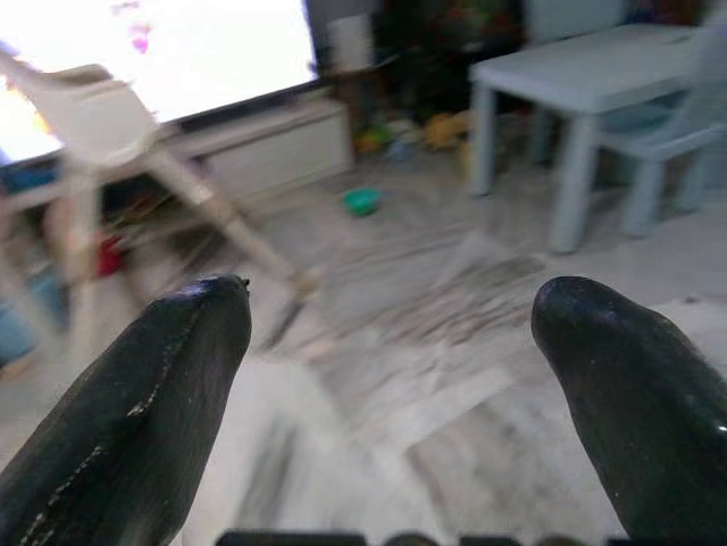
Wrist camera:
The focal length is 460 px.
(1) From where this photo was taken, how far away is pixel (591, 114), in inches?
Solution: 44.2
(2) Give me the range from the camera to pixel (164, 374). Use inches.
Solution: 2.5
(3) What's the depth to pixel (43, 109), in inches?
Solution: 34.7
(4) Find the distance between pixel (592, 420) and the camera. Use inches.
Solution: 3.2
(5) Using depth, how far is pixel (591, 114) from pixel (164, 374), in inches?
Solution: 49.8
